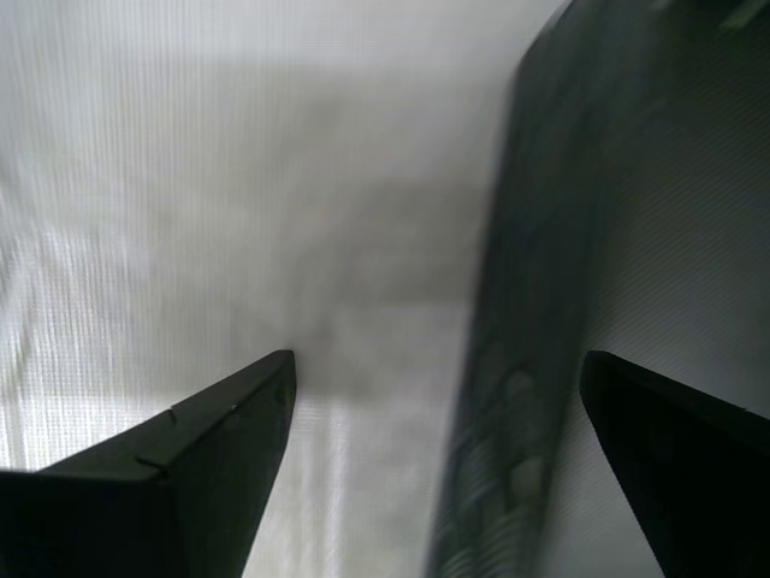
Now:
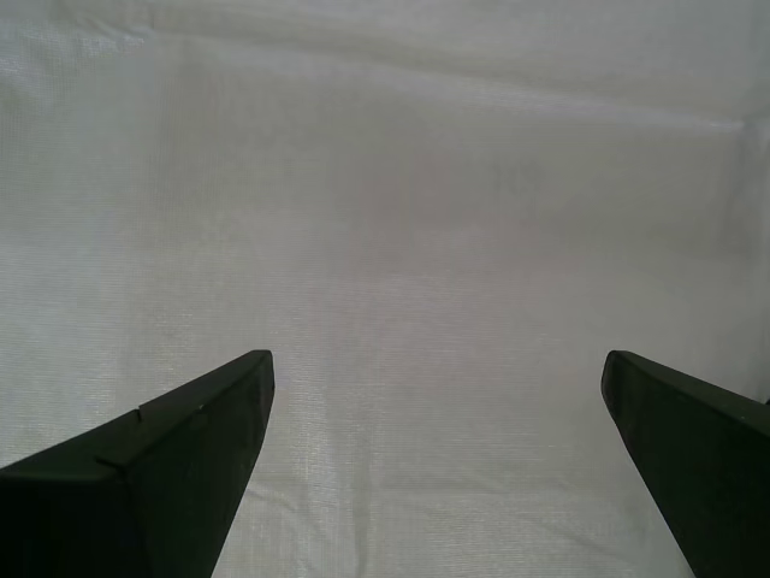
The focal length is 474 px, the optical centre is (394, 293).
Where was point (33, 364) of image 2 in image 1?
out of view
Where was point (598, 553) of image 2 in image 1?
out of view
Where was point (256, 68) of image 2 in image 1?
out of view
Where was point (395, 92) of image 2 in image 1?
out of view
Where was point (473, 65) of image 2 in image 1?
out of view
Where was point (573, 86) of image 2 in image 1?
out of view
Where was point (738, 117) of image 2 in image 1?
out of view
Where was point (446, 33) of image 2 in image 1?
out of view
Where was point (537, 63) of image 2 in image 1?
out of view
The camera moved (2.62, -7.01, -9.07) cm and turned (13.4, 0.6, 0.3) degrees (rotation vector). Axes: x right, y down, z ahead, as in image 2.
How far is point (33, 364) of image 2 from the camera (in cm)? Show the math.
Match in image 1: out of view, so can't triangulate
Estimated depth ≈ 19.0 cm
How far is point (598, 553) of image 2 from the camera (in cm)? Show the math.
Match in image 1: out of view, so can't triangulate
Estimated depth ≈ 21.3 cm
